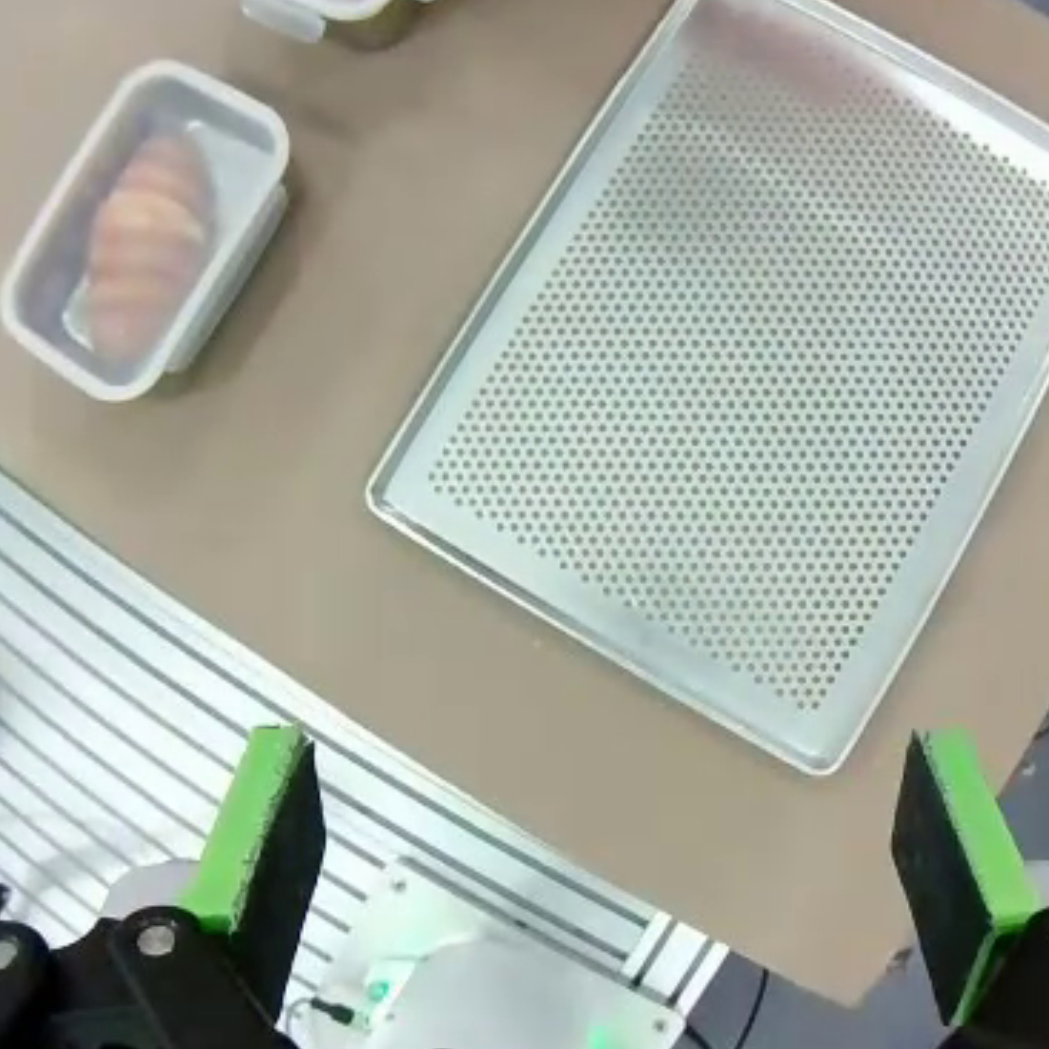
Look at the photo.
> I need the width of the perforated metal tray.
31.0 centimeters
> Distance from the bread seen at [150, 230] to the perforated metal tray seen at [716, 430]?
35.6 centimeters
